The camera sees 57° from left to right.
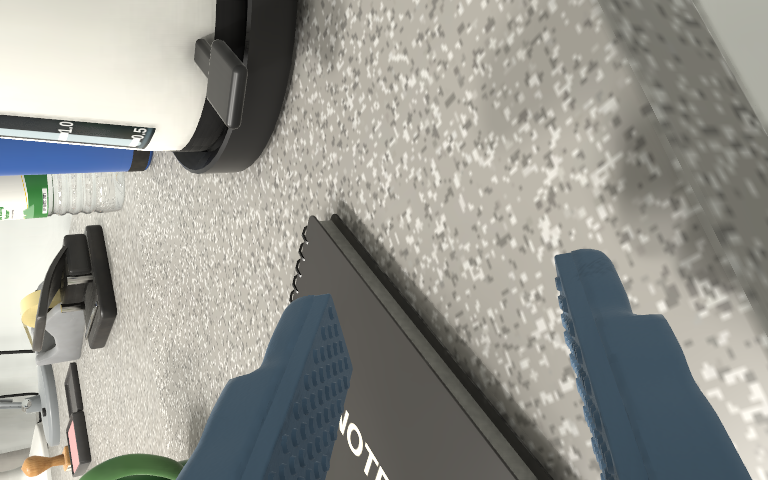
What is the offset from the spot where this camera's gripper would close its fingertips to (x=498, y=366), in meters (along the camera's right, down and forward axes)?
(0.020, 0.021, 0.056)

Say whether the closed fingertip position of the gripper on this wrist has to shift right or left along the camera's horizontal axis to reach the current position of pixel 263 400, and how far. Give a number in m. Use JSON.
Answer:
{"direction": "left", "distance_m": 0.034}

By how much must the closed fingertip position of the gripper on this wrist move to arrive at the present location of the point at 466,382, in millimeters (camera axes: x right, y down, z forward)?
(12, 28, 67)

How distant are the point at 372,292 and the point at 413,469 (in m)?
0.06

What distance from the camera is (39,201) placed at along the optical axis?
592 millimetres

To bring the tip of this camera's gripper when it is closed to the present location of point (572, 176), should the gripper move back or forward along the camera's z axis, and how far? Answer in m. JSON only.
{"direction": "forward", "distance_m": 0.025}

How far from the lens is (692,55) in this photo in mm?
172

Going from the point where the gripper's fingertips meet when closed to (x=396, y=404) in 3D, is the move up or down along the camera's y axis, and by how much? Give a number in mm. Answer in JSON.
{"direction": "down", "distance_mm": 39}

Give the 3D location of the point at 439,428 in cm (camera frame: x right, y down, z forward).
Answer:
(1.7, 5.7, 21.5)

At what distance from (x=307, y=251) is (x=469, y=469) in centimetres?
11.6

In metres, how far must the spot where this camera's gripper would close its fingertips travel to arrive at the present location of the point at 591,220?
0.05

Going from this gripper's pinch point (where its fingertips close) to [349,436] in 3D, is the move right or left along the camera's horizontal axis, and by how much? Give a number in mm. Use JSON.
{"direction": "left", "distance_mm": 27}

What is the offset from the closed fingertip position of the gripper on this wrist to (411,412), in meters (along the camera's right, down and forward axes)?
(-0.005, 0.040, 0.077)

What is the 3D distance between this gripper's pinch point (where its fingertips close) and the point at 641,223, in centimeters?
4.9

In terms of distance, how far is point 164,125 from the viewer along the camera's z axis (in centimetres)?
32.0

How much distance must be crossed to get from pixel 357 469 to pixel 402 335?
6.7cm

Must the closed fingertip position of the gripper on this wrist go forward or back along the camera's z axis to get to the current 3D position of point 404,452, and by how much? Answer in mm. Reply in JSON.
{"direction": "forward", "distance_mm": 83}

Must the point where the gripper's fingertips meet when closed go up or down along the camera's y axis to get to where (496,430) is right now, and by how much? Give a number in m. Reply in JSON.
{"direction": "down", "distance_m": 0.040}

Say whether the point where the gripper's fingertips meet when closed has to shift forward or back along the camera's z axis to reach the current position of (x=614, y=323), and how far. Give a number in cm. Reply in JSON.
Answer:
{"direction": "back", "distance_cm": 3.9}

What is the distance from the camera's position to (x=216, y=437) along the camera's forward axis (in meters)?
0.11
